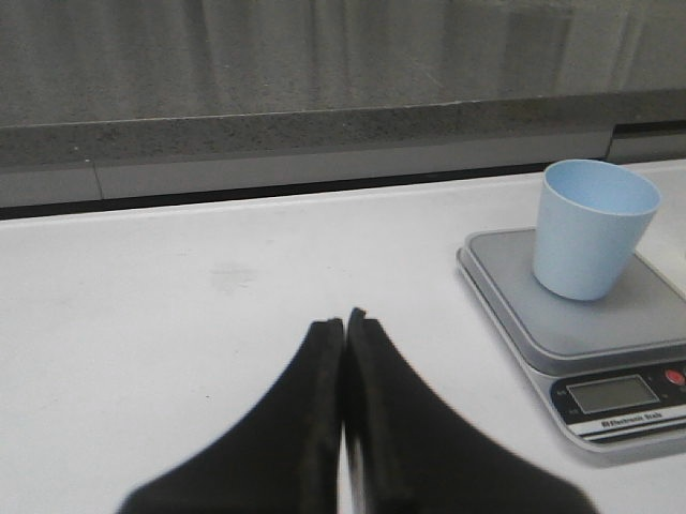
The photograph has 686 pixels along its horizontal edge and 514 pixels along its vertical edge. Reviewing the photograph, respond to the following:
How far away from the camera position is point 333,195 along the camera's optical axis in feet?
1.920

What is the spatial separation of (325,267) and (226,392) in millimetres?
155

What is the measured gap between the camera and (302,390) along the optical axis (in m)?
0.087

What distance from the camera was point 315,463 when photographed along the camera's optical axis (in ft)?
0.216

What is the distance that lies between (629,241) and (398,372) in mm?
322

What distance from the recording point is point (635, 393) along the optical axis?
346 mm

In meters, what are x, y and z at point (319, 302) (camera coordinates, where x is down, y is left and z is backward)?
(0.057, 0.020, -0.435)

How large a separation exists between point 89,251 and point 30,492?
0.775ft

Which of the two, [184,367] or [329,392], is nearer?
[329,392]

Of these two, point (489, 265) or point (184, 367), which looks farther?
point (489, 265)

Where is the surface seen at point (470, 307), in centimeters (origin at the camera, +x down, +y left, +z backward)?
(6.2, -10.4, -43.5)

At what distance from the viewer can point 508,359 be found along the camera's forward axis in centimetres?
38.9

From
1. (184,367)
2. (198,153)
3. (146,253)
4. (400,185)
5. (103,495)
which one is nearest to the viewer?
(103,495)

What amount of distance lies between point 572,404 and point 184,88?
0.475 m

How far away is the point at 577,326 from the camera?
1.224 feet

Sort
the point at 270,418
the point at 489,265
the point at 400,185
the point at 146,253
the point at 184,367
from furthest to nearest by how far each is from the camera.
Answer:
the point at 400,185 > the point at 146,253 > the point at 489,265 > the point at 184,367 > the point at 270,418

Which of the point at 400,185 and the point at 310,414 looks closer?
the point at 310,414

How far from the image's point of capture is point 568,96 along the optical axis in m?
0.590

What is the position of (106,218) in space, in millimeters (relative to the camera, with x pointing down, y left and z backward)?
(-14, 237, -529)

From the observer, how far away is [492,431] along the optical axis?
0.336m

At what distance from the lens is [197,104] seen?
532 millimetres

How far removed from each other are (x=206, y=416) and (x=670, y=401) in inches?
11.80

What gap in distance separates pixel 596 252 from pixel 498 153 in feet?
0.944
